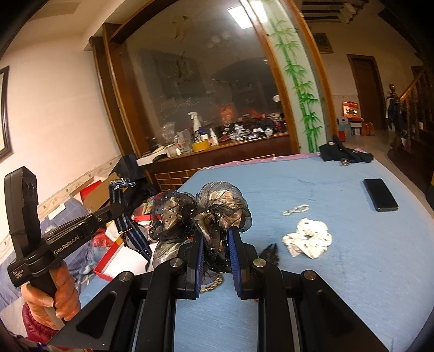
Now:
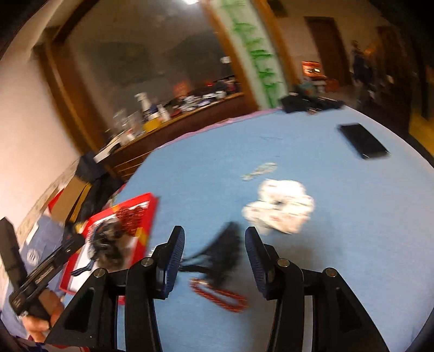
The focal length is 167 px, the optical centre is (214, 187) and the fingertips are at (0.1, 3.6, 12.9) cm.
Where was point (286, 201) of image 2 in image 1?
[313, 235]
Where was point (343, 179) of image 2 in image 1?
[357, 224]
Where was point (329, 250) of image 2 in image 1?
[336, 273]
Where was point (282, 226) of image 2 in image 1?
[309, 252]
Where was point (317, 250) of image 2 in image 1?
[328, 272]
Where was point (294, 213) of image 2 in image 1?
[317, 244]
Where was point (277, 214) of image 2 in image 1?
[306, 243]
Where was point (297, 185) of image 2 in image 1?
[323, 225]
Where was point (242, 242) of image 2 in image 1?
[278, 259]
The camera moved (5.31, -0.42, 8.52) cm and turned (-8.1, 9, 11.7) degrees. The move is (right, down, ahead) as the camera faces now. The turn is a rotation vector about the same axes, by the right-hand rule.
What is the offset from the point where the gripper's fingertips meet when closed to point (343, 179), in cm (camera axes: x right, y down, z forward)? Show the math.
Match in image 1: (357, 224)
Lens distortion: too large to triangulate
Depth by eye ≈ 22.5 cm
Right of the camera ≈ 22.5 cm
Down from the camera ≈ -1.3 cm
From the fingertips = (right, down, depth) - fingertips = (22.5, -1.3, 22.5) - (0.1, 3.6, 12.9) = (22.4, -4.9, 9.6) cm
Between the fingers? no
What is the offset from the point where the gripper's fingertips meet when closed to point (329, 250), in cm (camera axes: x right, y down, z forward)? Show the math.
Match in image 1: (336, 273)
Lens distortion: too large to triangulate
Depth by eye ≈ 15.9 cm
Right of the camera ≈ 14.4 cm
Down from the camera ≈ 7.8 cm
From the fingertips = (right, down, depth) - fingertips = (14.4, 7.8, 15.9) - (0.1, 3.6, 12.9) = (14.3, 4.2, 3.0) cm
Between the fingers? no
